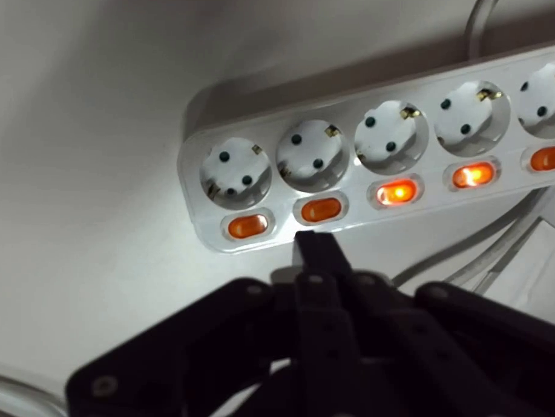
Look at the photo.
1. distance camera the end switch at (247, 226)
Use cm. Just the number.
25.0
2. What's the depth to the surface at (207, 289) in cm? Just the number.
29.9
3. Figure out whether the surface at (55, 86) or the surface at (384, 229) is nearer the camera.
surface at (55, 86)
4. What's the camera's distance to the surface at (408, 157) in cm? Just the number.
25.3
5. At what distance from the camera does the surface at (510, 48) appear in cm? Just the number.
28.1
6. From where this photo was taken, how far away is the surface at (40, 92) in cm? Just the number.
24.8
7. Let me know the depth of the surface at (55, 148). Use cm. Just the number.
25.7
